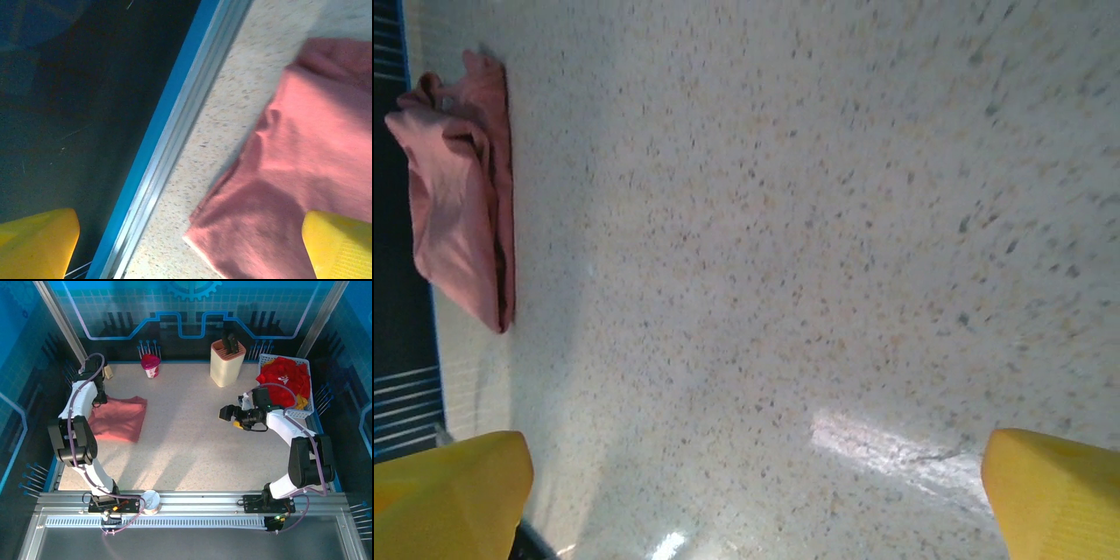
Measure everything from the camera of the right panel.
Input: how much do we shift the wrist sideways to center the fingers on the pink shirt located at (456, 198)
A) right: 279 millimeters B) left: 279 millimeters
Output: B
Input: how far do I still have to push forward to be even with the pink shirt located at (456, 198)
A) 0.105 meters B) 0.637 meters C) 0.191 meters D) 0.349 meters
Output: D
